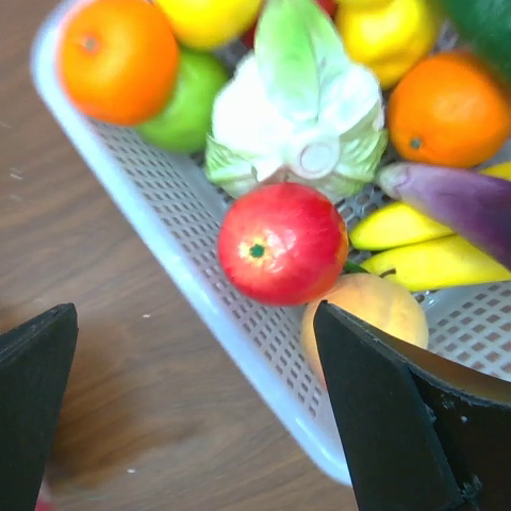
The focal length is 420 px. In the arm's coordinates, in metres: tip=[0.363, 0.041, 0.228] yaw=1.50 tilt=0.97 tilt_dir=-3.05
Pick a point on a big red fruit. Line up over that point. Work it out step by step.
Big red fruit: pixel (282, 238)
Where the gripper would land: (240, 304)
Offset right in the picture ≈ 0.028 m
Offset up in the picture ≈ 0.036 m
Picture right, in the arm's axes = (cos(yaw), sin(yaw)) = (cos(1.50), sin(1.50)) = (0.071, 0.997)
Picture up, in the arm's axes = (-sin(yaw), cos(yaw)) = (-0.997, 0.071)
Move = offset right * picture right + offset up * picture up = 0.028 * (0.071, 0.997) + 0.036 * (-0.997, 0.071) = (-0.034, 0.030) m
New position = tip + move = (0.363, 0.041) + (-0.034, 0.030) = (0.329, 0.071) m
Length of the move = sqrt((-0.034)^2 + 0.030^2) = 0.045 m
Lined up already (within 0.02 m)? 0.045 >= 0.02, so no
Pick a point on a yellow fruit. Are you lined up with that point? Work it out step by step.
Yellow fruit: pixel (204, 23)
Where the gripper would land: (240, 304)
Offset right in the picture ≈ -0.012 m
Offset up in the picture ≈ 0.159 m
Picture right, in the arm's axes = (cos(yaw), sin(yaw)) = (cos(1.50), sin(1.50)) = (0.071, 0.997)
Picture up, in the arm's axes = (-sin(yaw), cos(yaw)) = (-0.997, 0.071)
Move = offset right * picture right + offset up * picture up = -0.012 * (0.071, 0.997) + 0.159 * (-0.997, 0.071) = (-0.159, -0.001) m
New position = tip + move = (0.363, 0.041) + (-0.159, -0.001) = (0.204, 0.040) m
Length of the move = sqrt((-0.159)^2 + (-0.001)^2) = 0.159 m
Lined up (within 0.02 m)? 0.159 >= 0.02, so no
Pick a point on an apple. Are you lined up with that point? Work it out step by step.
Apple: pixel (179, 130)
Where the gripper would land: (240, 304)
Offset right in the picture ≈ -0.041 m
Offset up in the picture ≈ 0.117 m
Picture right, in the arm's axes = (cos(yaw), sin(yaw)) = (cos(1.50), sin(1.50)) = (0.071, 0.997)
Picture up, in the arm's axes = (-sin(yaw), cos(yaw)) = (-0.997, 0.071)
Move = offset right * picture right + offset up * picture up = -0.041 * (0.071, 0.997) + 0.117 * (-0.997, 0.071) = (-0.120, -0.033) m
New position = tip + move = (0.363, 0.041) + (-0.120, -0.033) = (0.243, 0.008) m
Length of the move = sqrt((-0.120)^2 + (-0.033)^2) = 0.124 m
Lined up (within 0.02 m)? 0.124 >= 0.02, so no
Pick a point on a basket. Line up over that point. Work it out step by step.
Basket: pixel (160, 188)
Where the gripper would land: (240, 304)
Offset right in the picture ≈ -0.056 m
Offset up in the picture ≈ 0.078 m
Picture right, in the arm's axes = (cos(yaw), sin(yaw)) = (cos(1.50), sin(1.50)) = (0.071, 0.997)
Picture up, in the arm's axes = (-sin(yaw), cos(yaw)) = (-0.997, 0.071)
Move = offset right * picture right + offset up * picture up = -0.056 * (0.071, 0.997) + 0.078 * (-0.997, 0.071) = (-0.082, -0.050) m
New position = tip + move = (0.363, 0.041) + (-0.082, -0.050) = (0.281, -0.009) m
Length of the move = sqrt((-0.082)^2 + (-0.050)^2) = 0.096 m
Lined up already (within 0.02 m)? 0.096 >= 0.02, so no
